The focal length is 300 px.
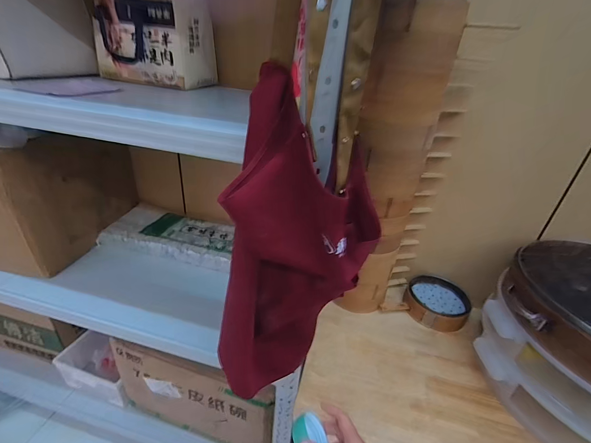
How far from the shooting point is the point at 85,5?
32.00 inches

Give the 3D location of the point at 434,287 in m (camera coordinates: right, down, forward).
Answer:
(0.476, 0.226, 1.015)

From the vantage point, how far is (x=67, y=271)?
0.915 metres

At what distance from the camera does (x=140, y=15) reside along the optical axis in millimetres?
691

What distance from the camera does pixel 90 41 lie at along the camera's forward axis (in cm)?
80.2

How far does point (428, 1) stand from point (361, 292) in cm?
70.4

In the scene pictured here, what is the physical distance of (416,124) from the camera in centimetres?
67.2

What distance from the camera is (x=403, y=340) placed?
84.9 cm

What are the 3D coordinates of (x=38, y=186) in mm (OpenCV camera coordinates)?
(-696, -94, 800)

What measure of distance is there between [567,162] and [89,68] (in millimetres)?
1308

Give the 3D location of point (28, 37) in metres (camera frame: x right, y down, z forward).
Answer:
(-0.623, -0.429, 0.691)

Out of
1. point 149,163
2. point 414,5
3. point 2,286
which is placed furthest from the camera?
point 149,163

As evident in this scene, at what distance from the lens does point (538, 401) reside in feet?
2.108

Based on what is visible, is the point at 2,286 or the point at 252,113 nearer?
the point at 252,113

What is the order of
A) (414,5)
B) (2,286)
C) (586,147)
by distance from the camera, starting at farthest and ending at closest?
(2,286), (586,147), (414,5)

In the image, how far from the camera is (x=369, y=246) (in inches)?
17.44

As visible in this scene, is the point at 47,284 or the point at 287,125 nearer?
the point at 287,125

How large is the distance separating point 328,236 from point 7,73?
0.859 metres

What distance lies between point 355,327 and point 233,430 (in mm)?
569

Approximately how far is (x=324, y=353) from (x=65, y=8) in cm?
113.3

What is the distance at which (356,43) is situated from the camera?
342 mm

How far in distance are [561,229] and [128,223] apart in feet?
4.976

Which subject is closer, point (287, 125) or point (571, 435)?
point (287, 125)
